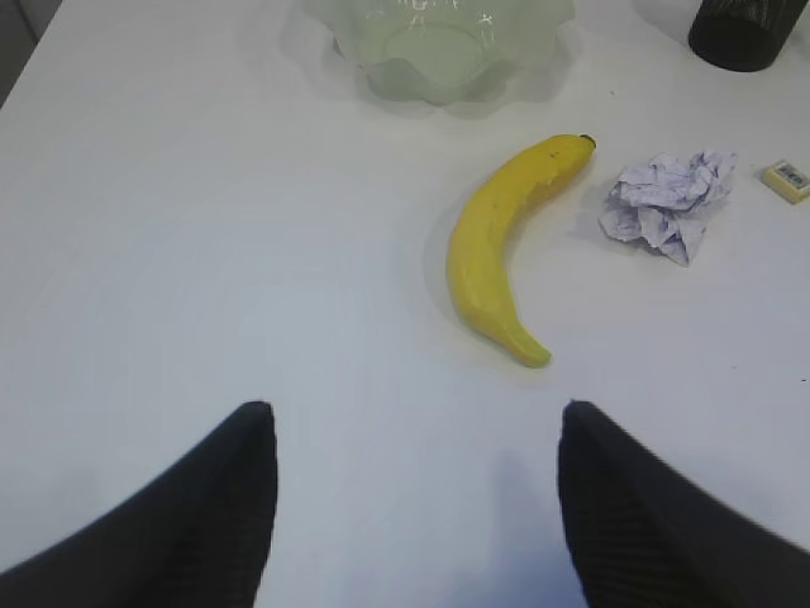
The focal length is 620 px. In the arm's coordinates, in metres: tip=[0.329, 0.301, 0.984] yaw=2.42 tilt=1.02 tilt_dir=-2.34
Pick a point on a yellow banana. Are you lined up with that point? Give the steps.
Yellow banana: at (496, 246)
Where the gripper would land if lowered straight down: below the picture
Gap right in the picture ≈ 0.065 m
Gap up in the picture ≈ 0.204 m
Picture right, in the arm's axes = (cos(yaw), sin(yaw)) = (cos(2.42), sin(2.42)) = (-0.751, 0.661)
Picture up, in the arm's axes = (-sin(yaw), cos(yaw)) = (-0.661, -0.751)
Move = gap right · picture right + gap up · picture up = 0.065 · (-0.751, 0.661) + 0.204 · (-0.661, -0.751) = (-0.184, -0.110) m
Goal = tip + move = (0.329, 0.301) + (-0.184, -0.110) = (0.145, 0.191) m
Distance to move = √((-0.184)² + (-0.110)²) = 0.214 m
Lined up (within 0.02 m)? 0.214 ≥ 0.02, so no
